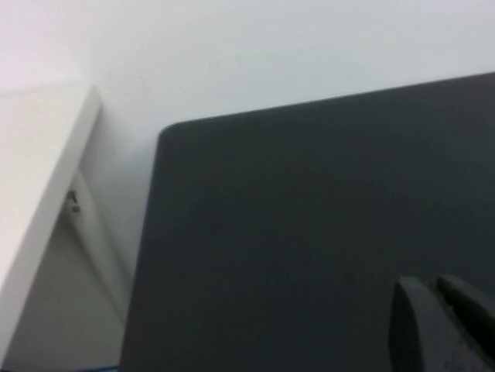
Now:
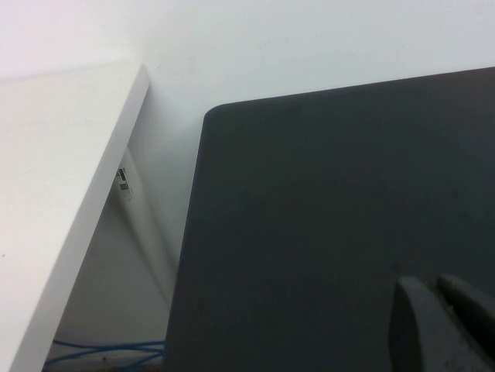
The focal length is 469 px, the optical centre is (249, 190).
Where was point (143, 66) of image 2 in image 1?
[93, 86]
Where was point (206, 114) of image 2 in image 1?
[160, 132]
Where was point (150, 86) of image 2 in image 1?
[101, 106]
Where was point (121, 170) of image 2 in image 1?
[72, 192]
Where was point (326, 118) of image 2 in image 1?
[280, 135]
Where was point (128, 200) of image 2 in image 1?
[81, 223]
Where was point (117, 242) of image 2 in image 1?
[70, 266]
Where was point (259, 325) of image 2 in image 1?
[217, 347]
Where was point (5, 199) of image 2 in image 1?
out of view
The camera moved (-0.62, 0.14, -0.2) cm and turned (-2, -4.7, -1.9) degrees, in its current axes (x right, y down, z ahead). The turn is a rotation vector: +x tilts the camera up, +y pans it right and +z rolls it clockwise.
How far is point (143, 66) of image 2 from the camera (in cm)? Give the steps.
Same point in image 1: (93, 86)
Lens distortion: small
Corrected for the turn = (93, 86) rotated by (2, 4.7, 1.9) degrees = (137, 67)
Shift in x = 137 - 143 = -6 px, too small to triangulate
Depth by eye ≈ 63.9 cm
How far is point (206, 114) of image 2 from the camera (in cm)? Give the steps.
Same point in image 1: (160, 132)
Lens distortion: small
Corrected for the turn = (160, 132) rotated by (2, 4.7, 1.9) degrees = (201, 114)
Shift in x = 201 - 206 = -5 px, too small to triangulate
Depth by eye ≈ 64.9 cm
